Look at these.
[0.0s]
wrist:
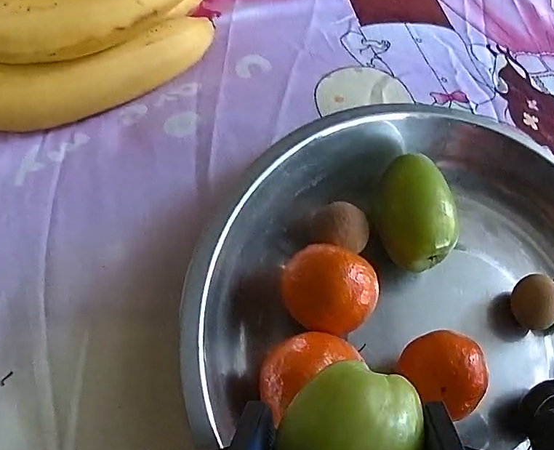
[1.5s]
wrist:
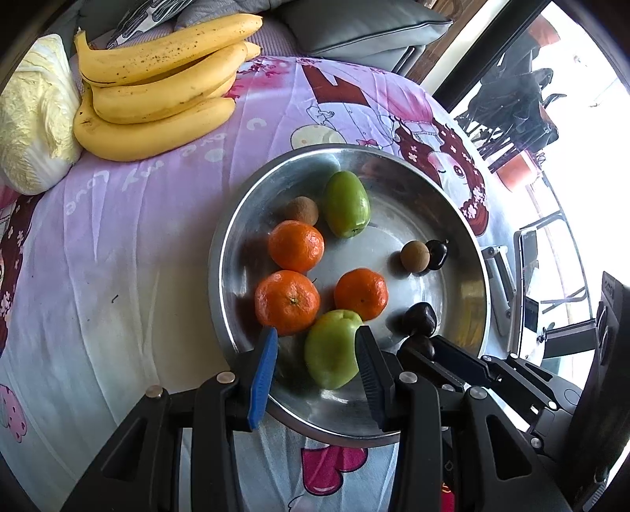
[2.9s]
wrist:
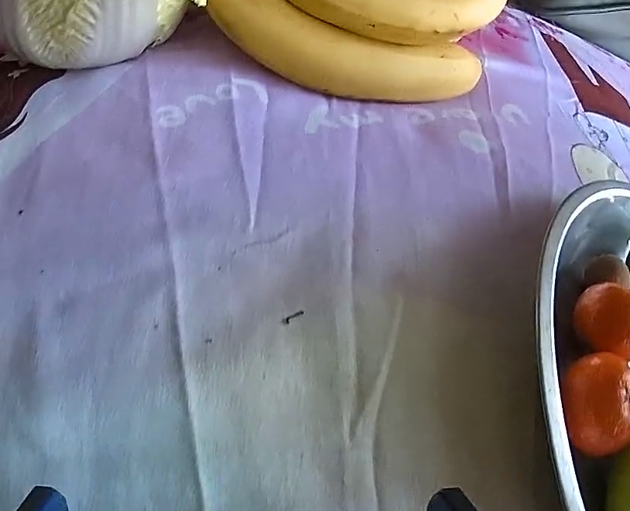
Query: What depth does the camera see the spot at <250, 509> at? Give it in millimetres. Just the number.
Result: 124
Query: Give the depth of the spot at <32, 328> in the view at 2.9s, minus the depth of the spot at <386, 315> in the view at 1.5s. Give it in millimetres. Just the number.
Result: -44
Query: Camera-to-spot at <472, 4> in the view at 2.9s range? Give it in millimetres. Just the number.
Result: 224
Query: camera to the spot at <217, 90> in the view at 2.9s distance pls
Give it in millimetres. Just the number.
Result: 212
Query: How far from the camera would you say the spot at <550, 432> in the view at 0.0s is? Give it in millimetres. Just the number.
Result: 116
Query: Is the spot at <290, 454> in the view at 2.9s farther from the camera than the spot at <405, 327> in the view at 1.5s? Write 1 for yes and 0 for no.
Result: 0
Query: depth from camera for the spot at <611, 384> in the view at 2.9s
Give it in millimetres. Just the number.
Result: 146
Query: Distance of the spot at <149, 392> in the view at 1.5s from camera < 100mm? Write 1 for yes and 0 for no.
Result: 1
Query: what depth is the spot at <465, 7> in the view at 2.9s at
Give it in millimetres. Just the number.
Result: 221
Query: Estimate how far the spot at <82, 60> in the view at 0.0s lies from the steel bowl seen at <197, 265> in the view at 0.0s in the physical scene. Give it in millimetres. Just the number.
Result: 134
